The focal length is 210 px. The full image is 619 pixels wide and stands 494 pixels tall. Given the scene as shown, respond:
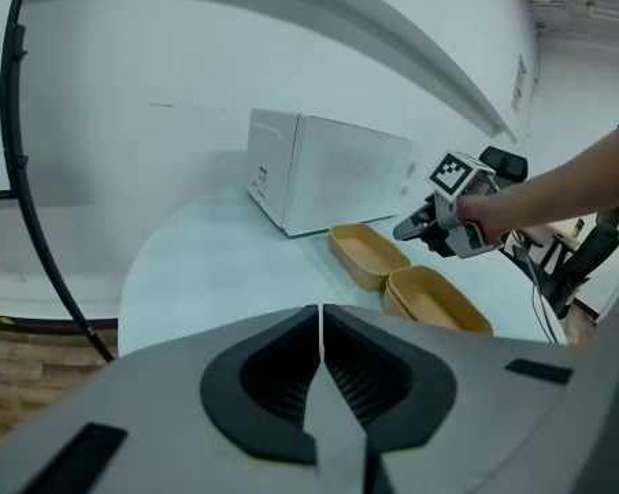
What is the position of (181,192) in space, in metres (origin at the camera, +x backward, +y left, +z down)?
(-0.627, 0.440, -0.172)

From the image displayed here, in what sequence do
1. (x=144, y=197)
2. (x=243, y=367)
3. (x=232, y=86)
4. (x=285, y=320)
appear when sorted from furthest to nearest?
1. (x=144, y=197)
2. (x=232, y=86)
3. (x=285, y=320)
4. (x=243, y=367)

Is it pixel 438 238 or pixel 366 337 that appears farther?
pixel 438 238

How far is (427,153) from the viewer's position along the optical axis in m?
1.11

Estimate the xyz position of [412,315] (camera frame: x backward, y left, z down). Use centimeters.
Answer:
(-26.8, -14.0, 9.8)

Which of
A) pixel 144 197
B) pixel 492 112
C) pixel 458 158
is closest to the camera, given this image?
pixel 458 158

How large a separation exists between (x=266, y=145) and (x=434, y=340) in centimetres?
46.5

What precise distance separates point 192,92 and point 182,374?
715 mm

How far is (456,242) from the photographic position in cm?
28.1

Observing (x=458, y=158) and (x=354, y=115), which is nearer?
(x=458, y=158)

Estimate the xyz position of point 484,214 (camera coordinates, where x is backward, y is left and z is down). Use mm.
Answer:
(-243, -252, -37)

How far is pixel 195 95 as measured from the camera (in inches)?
18.64

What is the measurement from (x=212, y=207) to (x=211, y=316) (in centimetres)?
32.5

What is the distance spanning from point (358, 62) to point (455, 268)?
825 millimetres

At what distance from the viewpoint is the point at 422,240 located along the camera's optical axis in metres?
0.35

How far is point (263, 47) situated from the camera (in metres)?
0.46

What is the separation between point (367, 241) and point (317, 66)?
2.124 ft

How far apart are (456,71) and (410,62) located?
31.7 centimetres

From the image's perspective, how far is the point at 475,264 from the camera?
1.574 feet

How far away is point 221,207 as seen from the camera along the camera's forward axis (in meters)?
0.50

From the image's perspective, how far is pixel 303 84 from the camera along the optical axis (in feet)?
1.93

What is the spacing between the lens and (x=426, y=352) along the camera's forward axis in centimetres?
6.2

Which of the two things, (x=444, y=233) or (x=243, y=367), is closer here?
(x=243, y=367)
